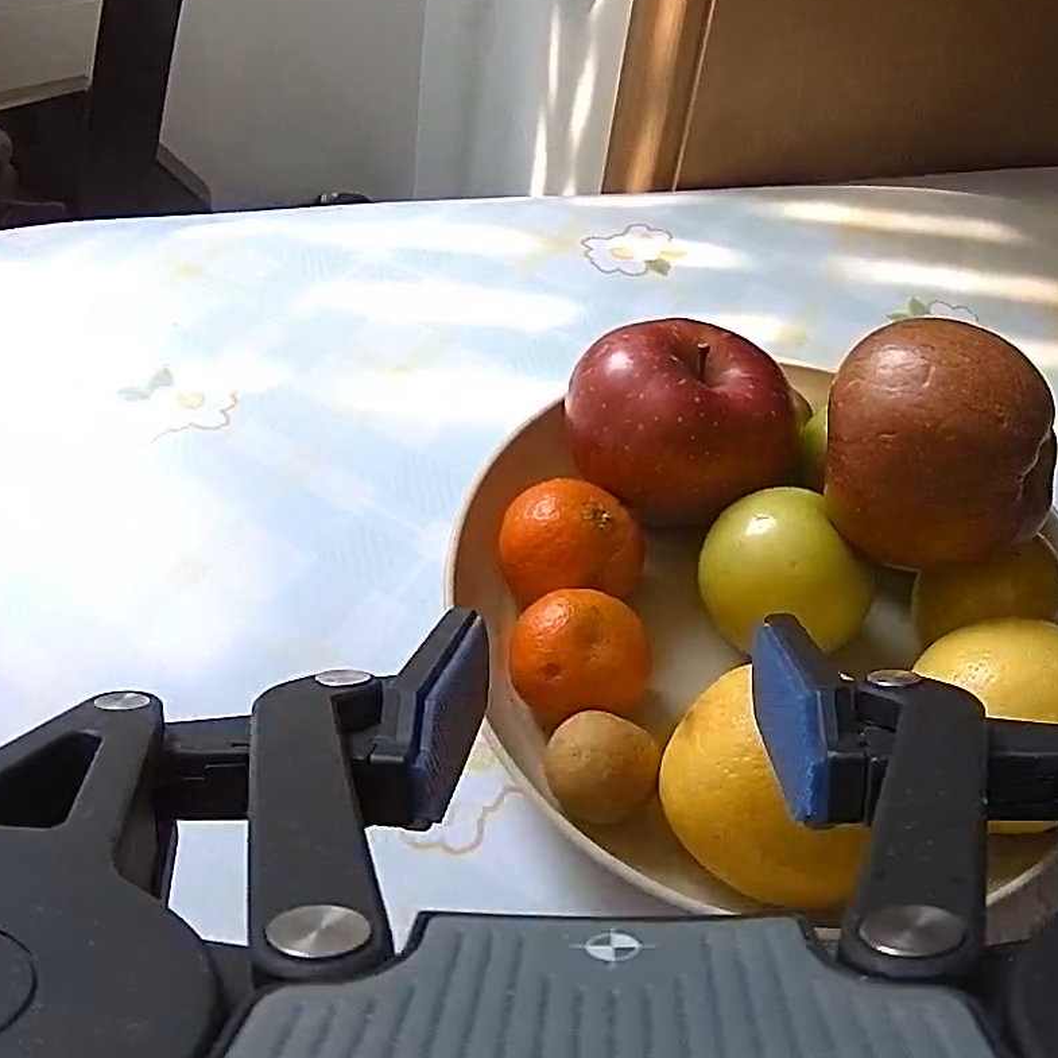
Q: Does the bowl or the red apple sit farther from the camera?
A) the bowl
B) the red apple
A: B) the red apple
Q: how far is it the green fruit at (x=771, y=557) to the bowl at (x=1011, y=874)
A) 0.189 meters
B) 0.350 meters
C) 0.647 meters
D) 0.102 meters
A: D) 0.102 meters
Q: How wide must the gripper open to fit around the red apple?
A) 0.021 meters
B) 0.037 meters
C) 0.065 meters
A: C) 0.065 meters
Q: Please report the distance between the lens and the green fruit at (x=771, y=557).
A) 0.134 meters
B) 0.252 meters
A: B) 0.252 meters
